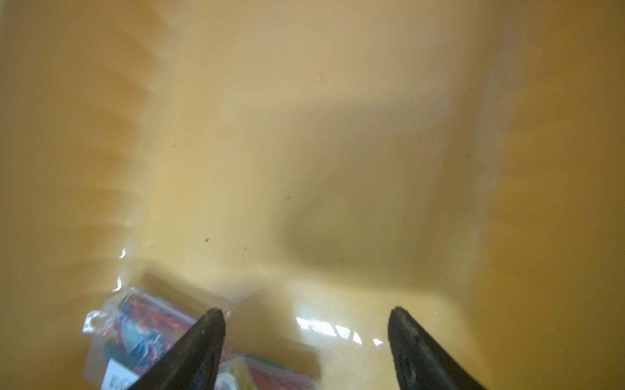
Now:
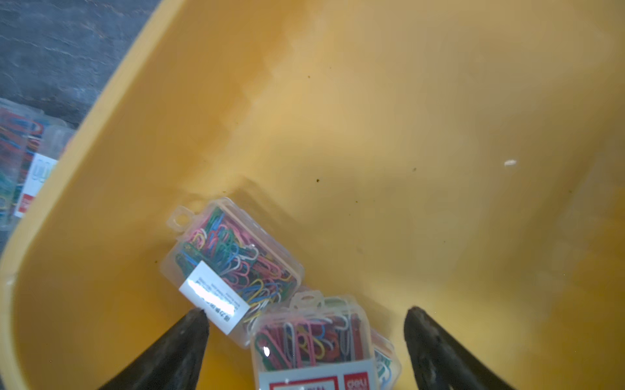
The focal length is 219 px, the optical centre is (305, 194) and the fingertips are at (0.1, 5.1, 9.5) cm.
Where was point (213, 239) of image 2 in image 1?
[123, 332]
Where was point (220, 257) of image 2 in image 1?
[132, 349]
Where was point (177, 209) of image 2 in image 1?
[88, 313]
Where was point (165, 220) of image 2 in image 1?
[81, 328]
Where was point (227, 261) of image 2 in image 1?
[137, 350]
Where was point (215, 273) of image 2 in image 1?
[124, 367]
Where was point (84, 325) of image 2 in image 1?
out of view
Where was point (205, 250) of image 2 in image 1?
[119, 346]
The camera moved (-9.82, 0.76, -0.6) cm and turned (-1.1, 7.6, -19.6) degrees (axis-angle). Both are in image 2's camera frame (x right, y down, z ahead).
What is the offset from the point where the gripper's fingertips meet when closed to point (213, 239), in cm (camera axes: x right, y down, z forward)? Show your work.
In image 1: (123, 332)
Lens distortion: small
Without the rotation = (123, 332) rotated by (1.1, -7.6, 19.6) degrees = (27, 263)
Parallax in x = 27 - 213 = -186 px
Pixels from centre = 27 - 305 = -278 px
Depth = (focal length × move right - pixels from centre × move ahead) / parallax = (219 × (-9.82) - (-278) × (-0.6)) / (-186) = (-2150.58 - 166.8) / (-186) = -2317.38 / (-186) = 12.5 cm
Right of the camera ≈ -5.3 cm
Down from the camera ≈ 2.4 cm
Offset = (right, down, depth) - fingertips = (-5.3, 2.4, 12.5) - (0.1, 5.1, 9.5) = (-5.4, -2.7, 3.0) cm
Between the fingers? no
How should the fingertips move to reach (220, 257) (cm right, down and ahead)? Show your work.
In image 1: (132, 349)
Lens distortion: small
Without the rotation = (132, 349) rotated by (1.1, -7.6, 19.6) degrees = (32, 284)
Parallax in x = 32 - 220 = -188 px
Pixels from centre = 32 - 305 = -273 px
Depth = (focal length × move right - pixels from centre × move ahead) / parallax = (219 × (-9.82) - (-273) × (-0.6)) / (-188) = (-2150.58 - 163.8) / (-188) = -2314.38 / (-188) = 12.3 cm
Right of the camera ≈ -4.8 cm
Down from the camera ≈ 3.3 cm
Offset = (right, down, depth) - fingertips = (-4.8, 3.3, 12.3) - (0.1, 5.1, 9.5) = (-4.9, -1.8, 2.8) cm
Between the fingers? no
